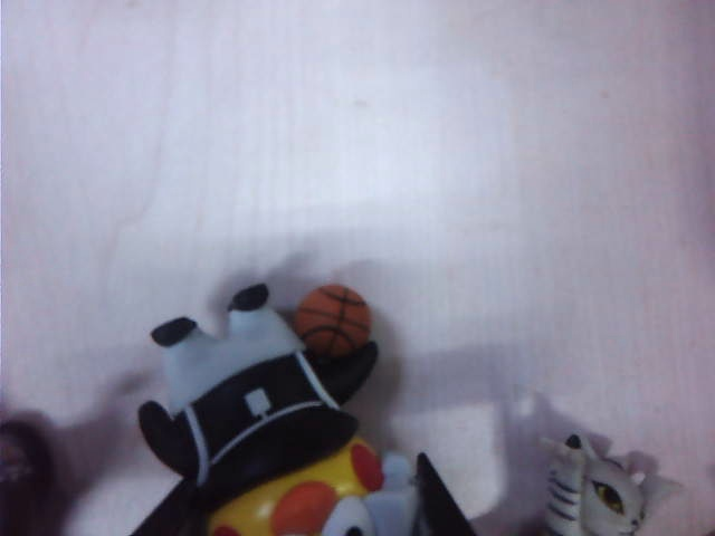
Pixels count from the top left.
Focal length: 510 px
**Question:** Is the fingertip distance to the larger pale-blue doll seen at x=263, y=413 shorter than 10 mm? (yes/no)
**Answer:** No

